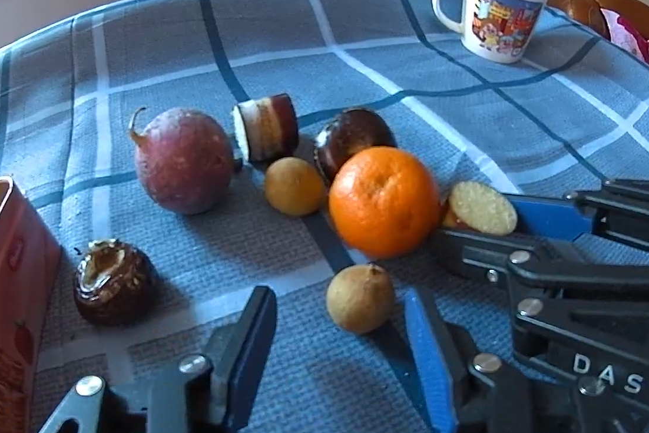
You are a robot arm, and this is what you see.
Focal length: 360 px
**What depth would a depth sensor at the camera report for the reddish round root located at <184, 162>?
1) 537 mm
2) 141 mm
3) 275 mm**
2

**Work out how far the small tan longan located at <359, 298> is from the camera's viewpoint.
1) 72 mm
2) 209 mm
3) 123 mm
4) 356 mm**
3

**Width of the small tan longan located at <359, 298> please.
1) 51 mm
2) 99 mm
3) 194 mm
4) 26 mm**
4

